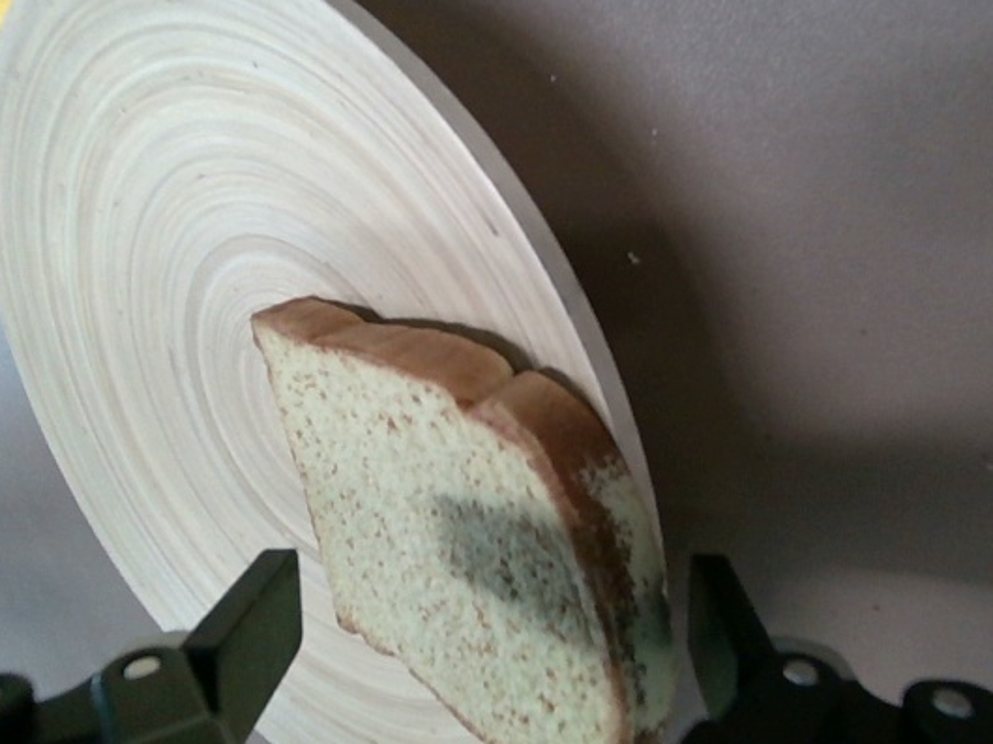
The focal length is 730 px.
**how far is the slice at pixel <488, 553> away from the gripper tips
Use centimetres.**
0.6 centimetres

